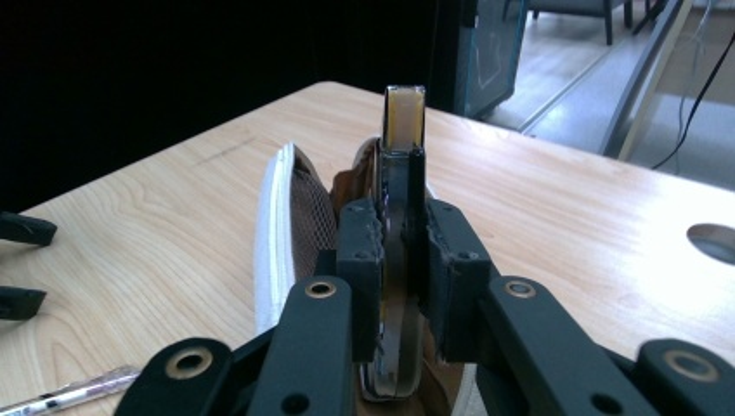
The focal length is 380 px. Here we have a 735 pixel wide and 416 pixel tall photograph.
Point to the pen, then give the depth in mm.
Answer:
[70,394], 228 mm

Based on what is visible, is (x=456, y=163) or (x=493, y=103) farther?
(x=493, y=103)

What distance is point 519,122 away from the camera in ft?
6.010

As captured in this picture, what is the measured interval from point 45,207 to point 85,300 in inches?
6.99

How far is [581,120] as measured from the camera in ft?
5.899

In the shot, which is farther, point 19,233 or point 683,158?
point 683,158

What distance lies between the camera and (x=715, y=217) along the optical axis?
322 mm

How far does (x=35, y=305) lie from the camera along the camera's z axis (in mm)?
275

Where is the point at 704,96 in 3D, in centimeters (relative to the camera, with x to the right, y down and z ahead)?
(106.0, -35.0, 117.4)

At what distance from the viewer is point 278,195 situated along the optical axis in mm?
200

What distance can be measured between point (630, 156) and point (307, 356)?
5.823 ft

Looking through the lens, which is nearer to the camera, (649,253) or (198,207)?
(649,253)

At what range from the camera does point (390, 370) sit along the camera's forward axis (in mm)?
96

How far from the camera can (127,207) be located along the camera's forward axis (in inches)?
15.34

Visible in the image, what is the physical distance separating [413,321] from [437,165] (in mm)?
333

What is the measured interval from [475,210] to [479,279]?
0.287 metres

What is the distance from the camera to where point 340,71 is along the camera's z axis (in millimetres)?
1471

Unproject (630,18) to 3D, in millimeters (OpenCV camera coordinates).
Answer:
(2006, -1443, 2845)
